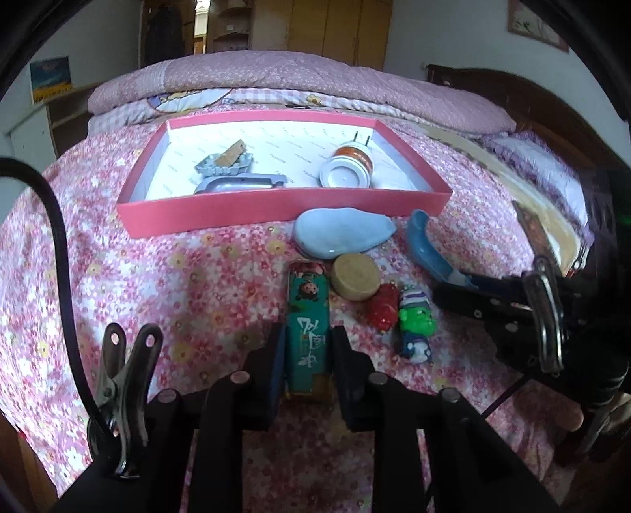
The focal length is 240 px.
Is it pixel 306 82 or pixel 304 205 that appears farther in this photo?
pixel 306 82

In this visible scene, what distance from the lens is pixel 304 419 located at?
0.330 feet

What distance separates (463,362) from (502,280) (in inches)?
2.49

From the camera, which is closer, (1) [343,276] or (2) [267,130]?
(1) [343,276]

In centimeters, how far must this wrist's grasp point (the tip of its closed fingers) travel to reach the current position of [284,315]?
1.5

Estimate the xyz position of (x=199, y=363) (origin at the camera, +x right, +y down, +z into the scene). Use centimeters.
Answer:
(-5.4, 4.8, 10.9)

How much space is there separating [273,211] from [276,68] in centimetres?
69.8

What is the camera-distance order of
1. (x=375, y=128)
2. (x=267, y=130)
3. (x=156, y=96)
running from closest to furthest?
(x=267, y=130) → (x=375, y=128) → (x=156, y=96)

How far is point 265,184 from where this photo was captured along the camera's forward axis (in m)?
0.183

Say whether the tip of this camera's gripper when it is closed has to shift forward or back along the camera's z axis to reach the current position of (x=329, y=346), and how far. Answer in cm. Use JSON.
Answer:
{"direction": "back", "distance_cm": 1.8}

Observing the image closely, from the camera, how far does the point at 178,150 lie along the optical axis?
222mm

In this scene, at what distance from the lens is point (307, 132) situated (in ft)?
0.912

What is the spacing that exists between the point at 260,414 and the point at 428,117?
1.091 m

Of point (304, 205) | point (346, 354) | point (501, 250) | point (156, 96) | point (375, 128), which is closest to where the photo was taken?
point (346, 354)

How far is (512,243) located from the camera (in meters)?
0.217

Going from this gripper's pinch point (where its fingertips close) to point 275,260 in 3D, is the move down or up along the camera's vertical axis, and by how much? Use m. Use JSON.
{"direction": "up", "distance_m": 0.041}

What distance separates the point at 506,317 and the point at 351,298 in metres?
0.092

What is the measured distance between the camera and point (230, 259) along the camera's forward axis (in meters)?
0.148

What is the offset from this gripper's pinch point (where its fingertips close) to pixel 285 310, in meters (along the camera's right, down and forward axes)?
(-0.011, -0.012, 0.004)

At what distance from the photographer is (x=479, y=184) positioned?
1.050ft

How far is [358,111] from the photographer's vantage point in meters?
0.702

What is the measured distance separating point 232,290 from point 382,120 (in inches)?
25.23

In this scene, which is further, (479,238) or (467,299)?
(479,238)

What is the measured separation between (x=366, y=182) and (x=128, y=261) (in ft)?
0.617

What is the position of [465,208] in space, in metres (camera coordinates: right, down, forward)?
(0.194, -0.074, 0.239)

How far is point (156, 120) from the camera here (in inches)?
18.82

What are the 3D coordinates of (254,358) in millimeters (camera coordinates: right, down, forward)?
(-20, 35, 90)
